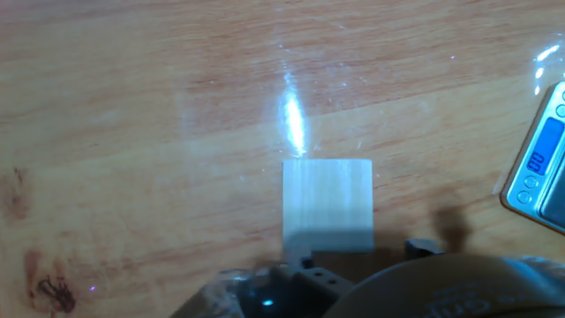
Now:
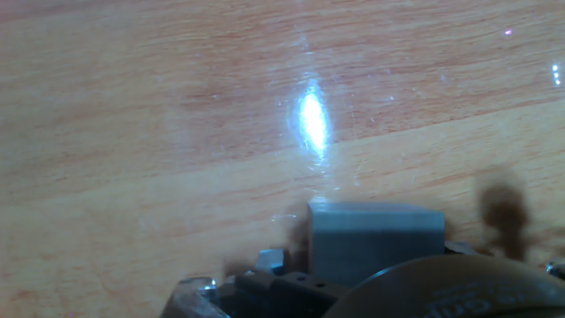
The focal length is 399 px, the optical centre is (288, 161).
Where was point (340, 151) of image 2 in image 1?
[306, 124]
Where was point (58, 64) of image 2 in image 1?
[90, 57]
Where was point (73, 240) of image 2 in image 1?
[104, 192]
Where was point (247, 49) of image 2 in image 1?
[236, 47]
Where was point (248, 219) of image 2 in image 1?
[238, 175]
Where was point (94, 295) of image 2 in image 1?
[120, 233]
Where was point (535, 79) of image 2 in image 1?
[449, 70]
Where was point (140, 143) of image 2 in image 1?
[155, 118]
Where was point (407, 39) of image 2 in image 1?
[356, 40]
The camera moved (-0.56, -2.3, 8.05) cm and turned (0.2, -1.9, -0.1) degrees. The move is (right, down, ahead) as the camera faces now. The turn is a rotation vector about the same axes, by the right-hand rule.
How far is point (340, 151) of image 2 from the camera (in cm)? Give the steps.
Match in image 1: (306, 124)
Lens distortion: small
Without the rotation = (306, 124) rotated by (-0.2, 1.9, 0.1) degrees = (319, 125)
Shift in y = 125 - 151 = -26 px
Pixels from centre = 125 - 161 = -36 px
Depth = (focal length * move down - pixels from centre * move ahead) / shift = (399 * (-2.3) - (-36) * 8.05) / (-26) = (-917.7 - (-289.8)) / (-26) = -627.9 / (-26) = 24.1 cm
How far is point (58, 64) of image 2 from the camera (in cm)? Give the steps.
Match in image 1: (90, 57)
Lens distortion: small
Without the rotation = (90, 57) rotated by (-0.2, 1.9, 0.1) degrees = (107, 60)
Shift in x = 107 - 58 = 49 px
Pixels from centre = 107 - 288 = -181 px
Depth = (focal length * move right - pixels from centre * move ahead) / shift = (399 * (-0.56) - (-181) * 8.05) / 49 = (-223.44 - (-1457.05)) / 49 = 1233.61 / 49 = 25.2 cm
